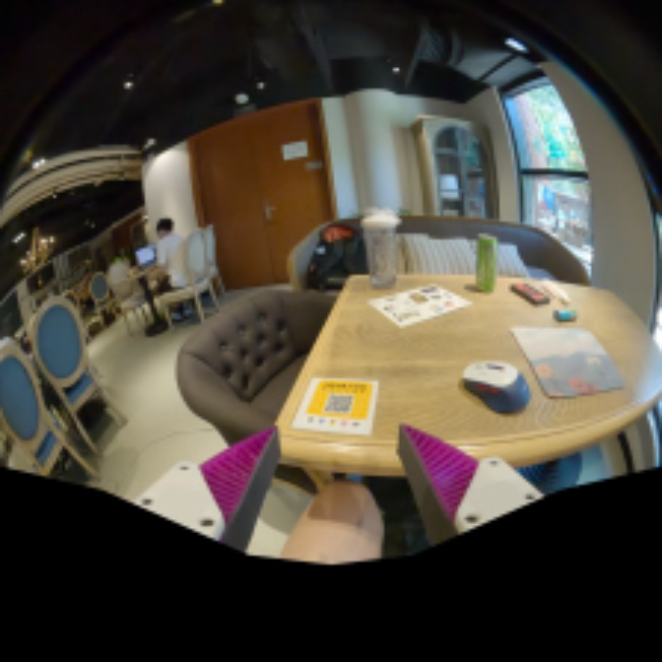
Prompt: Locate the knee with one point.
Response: 332,527

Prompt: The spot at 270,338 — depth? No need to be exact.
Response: 0.88 meters.

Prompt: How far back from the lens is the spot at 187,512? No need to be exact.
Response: 0.06 meters.

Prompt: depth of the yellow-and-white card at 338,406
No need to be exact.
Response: 0.34 meters.

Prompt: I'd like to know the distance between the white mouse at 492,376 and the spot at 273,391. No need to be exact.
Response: 0.67 meters.

